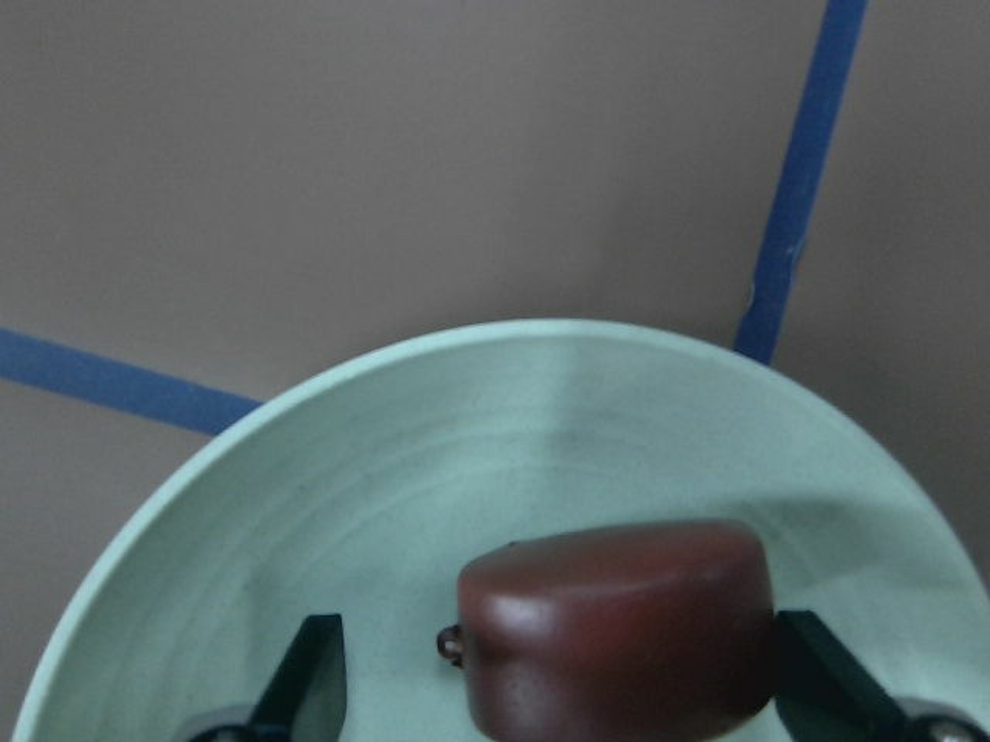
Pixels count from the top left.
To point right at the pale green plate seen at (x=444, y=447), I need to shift twenty-four millimetres left and forty-three millimetres up.
